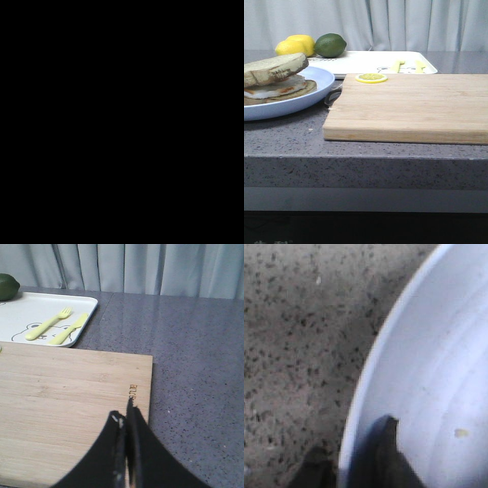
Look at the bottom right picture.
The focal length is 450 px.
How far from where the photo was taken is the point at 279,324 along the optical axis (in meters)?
0.140

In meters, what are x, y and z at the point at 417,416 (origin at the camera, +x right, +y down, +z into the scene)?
(0.016, 0.015, 0.137)

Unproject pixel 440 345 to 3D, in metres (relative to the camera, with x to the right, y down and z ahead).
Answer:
(0.023, -0.006, 0.139)

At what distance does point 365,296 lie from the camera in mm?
144

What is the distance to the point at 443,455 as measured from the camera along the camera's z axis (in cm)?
14.1

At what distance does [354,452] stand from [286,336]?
46 mm

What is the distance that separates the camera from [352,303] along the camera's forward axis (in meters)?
0.144

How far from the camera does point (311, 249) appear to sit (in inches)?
5.70

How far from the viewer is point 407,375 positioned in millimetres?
133

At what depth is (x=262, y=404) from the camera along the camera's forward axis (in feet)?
0.448

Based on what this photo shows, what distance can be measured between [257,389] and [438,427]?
57 mm

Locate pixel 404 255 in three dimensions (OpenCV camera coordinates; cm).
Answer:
(1.2, -3.5, 14.7)

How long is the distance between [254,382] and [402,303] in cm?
5.2

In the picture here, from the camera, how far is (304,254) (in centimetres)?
14.4

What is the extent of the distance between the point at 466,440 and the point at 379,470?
0.044 meters

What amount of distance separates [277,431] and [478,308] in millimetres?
72

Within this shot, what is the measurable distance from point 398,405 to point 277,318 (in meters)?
0.046

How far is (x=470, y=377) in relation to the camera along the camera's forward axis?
0.474ft
